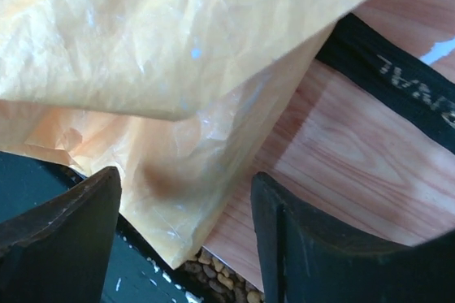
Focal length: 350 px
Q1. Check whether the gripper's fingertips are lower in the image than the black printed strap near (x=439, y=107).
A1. yes

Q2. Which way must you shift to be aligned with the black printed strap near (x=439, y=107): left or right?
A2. right

